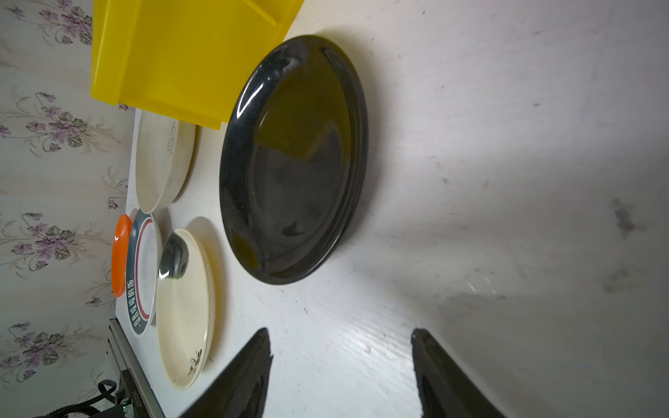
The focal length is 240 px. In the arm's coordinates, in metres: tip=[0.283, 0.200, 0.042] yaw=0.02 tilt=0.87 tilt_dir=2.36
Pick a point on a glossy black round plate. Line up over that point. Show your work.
Glossy black round plate: at (293, 160)
Where the gripper would land: (378, 318)
Offset right in the picture ~ -0.060 m
Offset up in the picture ~ 0.088 m
Picture right, in the arm's axes = (cos(yaw), sin(yaw)) = (cos(0.02), sin(0.02)) = (1.000, 0.020)
Picture up, in the arm's axes = (-sin(yaw), cos(yaw)) = (-0.020, 1.000)
Move = offset right * picture right + offset up * picture up = -0.060 * (1.000, 0.020) + 0.088 * (-0.020, 1.000) = (-0.062, 0.087) m
New position = tip + move = (0.283, 0.200) + (-0.062, 0.087) = (0.221, 0.287) m
Length of the move = sqrt((-0.062)**2 + 0.087**2) = 0.107 m
Lined up already (within 0.02 m)? 0.107 >= 0.02, so no
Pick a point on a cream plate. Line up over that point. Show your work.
Cream plate: at (184, 289)
Where the gripper would land: (378, 318)
Offset right in the picture ~ -0.260 m
Offset up in the picture ~ -0.019 m (measured in the arm's xy plane; from this camera angle, the point appears above the landing spot)
Picture right, in the arm's axes = (cos(yaw), sin(yaw)) = (cos(0.02), sin(0.02)) = (1.000, 0.020)
Picture up, in the arm's axes = (-sin(yaw), cos(yaw)) = (-0.020, 1.000)
Move = offset right * picture right + offset up * picture up = -0.260 * (1.000, 0.020) + (-0.019) * (-0.020, 1.000) = (-0.260, -0.024) m
New position = tip + move = (0.283, 0.200) + (-0.260, -0.024) = (0.023, 0.176) m
Length of the move = sqrt((-0.260)**2 + (-0.024)**2) = 0.261 m
Lined up already (within 0.02 m)? 0.261 >= 0.02, so no
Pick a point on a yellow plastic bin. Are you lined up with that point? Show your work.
Yellow plastic bin: at (177, 54)
Where the gripper would land: (378, 318)
Offset right in the picture ~ -0.113 m
Offset up in the picture ~ 0.154 m
Picture right, in the arm's axes = (cos(yaw), sin(yaw)) = (cos(0.02), sin(0.02)) = (1.000, 0.020)
Picture up, in the arm's axes = (-sin(yaw), cos(yaw)) = (-0.020, 1.000)
Move = offset right * picture right + offset up * picture up = -0.113 * (1.000, 0.020) + 0.154 * (-0.020, 1.000) = (-0.116, 0.152) m
New position = tip + move = (0.283, 0.200) + (-0.116, 0.152) = (0.167, 0.352) m
Length of the move = sqrt((-0.116)**2 + 0.152**2) = 0.191 m
Lined up (within 0.02 m)? 0.191 >= 0.02, so no
